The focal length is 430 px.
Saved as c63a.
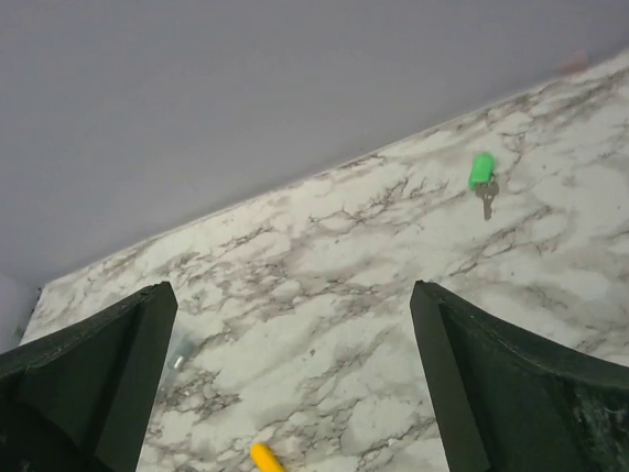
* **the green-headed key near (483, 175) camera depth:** 514 millimeters
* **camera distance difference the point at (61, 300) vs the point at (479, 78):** 275 millimeters
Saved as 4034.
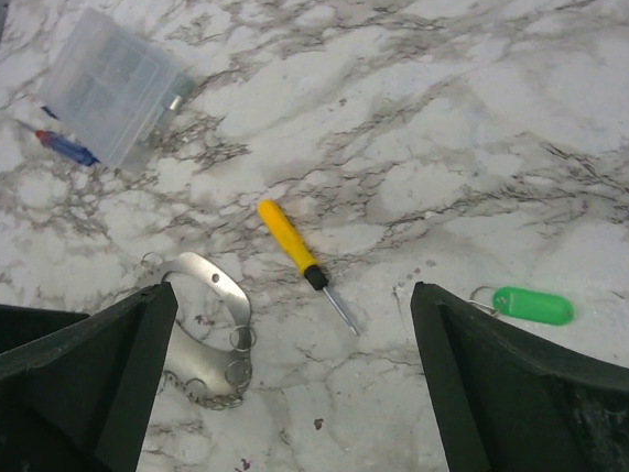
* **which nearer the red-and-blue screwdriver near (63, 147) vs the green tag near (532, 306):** The green tag
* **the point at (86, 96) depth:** 496 millimeters
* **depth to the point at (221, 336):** 399 millimeters
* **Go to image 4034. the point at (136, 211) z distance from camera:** 483 millimeters
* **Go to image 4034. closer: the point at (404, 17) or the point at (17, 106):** The point at (404, 17)
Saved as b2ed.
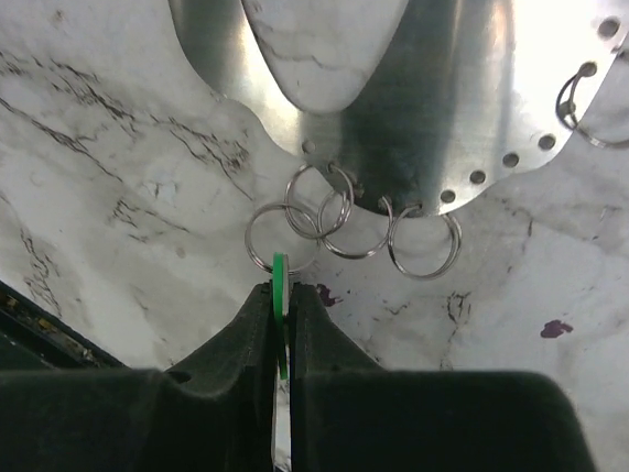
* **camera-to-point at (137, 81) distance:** 129 millimeters
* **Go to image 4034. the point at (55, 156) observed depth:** 576 millimeters
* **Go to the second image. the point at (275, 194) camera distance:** 403 millimeters
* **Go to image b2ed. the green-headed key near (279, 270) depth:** 123 millimeters
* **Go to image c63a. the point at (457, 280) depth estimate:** 462 millimeters
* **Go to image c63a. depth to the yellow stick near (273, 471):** 423 millimeters
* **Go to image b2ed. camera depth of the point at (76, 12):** 122 millimeters
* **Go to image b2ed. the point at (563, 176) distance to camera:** 123 millimeters
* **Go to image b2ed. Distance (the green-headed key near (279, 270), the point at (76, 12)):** 95 millimeters
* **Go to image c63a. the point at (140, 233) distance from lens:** 806 millimeters
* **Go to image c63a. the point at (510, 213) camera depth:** 476 millimeters
